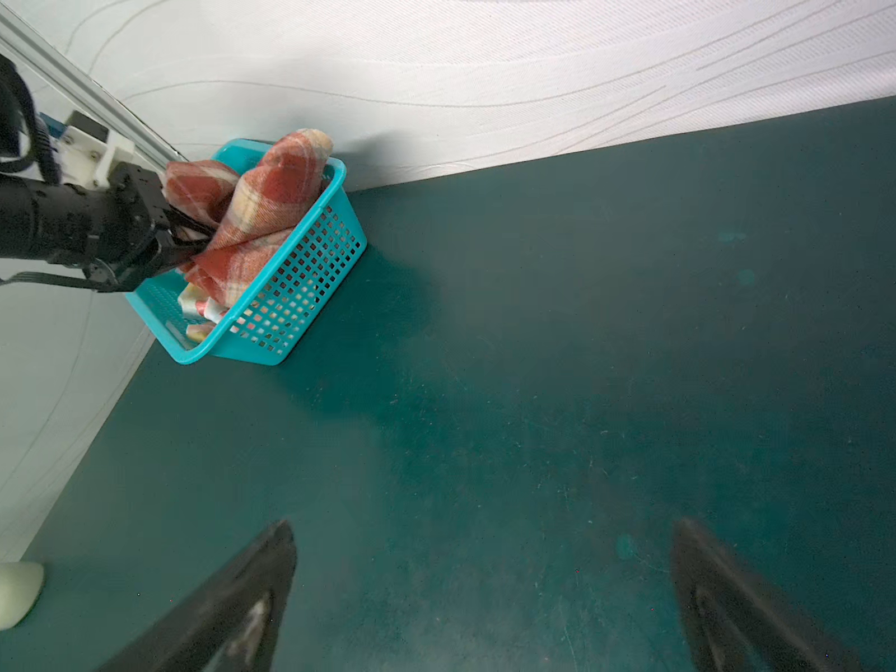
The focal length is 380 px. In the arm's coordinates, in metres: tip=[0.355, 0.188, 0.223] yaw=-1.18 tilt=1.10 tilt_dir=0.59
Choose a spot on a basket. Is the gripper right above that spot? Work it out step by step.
Basket: at (283, 343)
Going straight down, the gripper lands at: (590, 576)
Gap right in the image ≈ -0.324 m
Gap up in the image ≈ 0.235 m
Image right, in the arm's axes = (cos(yaw), sin(yaw)) = (cos(-1.18), sin(-1.18)) = (0.381, -0.925)
Image up, in the arm's axes = (-sin(yaw), cos(yaw)) = (0.925, 0.381)
Move = gap right × image right + gap up × image up = -0.324 × (0.381, -0.925) + 0.235 × (0.925, 0.381) = (0.094, 0.389) m
Goal = tip + move = (0.355, 0.188) + (0.094, 0.389) = (0.449, 0.577) m
Distance to move = √(0.094² + 0.389²) = 0.400 m
Lined up (within 0.02 m)? 0.400 ≥ 0.02, so no
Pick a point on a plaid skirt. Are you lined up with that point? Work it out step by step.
Plaid skirt: at (269, 195)
Going straight down, the gripper lands at: (590, 576)
Gap right in the image ≈ -0.243 m
Gap up in the image ≈ 0.309 m
Image right, in the arm's axes = (cos(yaw), sin(yaw)) = (cos(-1.18), sin(-1.18)) = (0.381, -0.925)
Image up, in the arm's axes = (-sin(yaw), cos(yaw)) = (0.925, 0.381)
Move = gap right × image right + gap up × image up = -0.243 × (0.381, -0.925) + 0.309 × (0.925, 0.381) = (0.193, 0.343) m
Goal = tip + move = (0.355, 0.188) + (0.193, 0.343) = (0.548, 0.531) m
Distance to move = √(0.193² + 0.343²) = 0.394 m
Lined up (within 0.02 m)? 0.394 ≥ 0.02, so no
